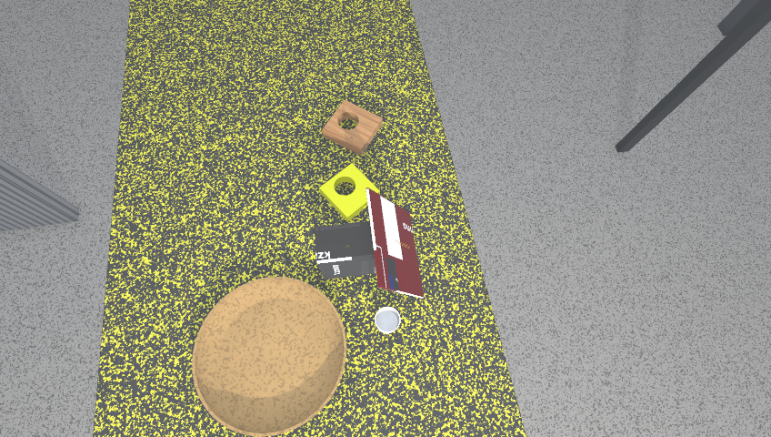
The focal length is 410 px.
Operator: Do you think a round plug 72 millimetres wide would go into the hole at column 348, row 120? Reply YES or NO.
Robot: NO
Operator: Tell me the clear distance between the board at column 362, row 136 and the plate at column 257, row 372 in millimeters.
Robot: 215 millimetres
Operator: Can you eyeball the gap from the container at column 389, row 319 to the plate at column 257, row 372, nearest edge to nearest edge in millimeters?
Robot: 39 millimetres
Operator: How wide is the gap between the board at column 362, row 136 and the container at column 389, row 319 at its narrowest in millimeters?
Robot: 238 millimetres
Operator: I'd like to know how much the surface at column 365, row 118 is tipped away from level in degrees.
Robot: 0°
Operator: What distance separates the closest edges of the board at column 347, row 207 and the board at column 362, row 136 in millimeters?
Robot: 26 millimetres
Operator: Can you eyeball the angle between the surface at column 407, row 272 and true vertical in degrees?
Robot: 33°
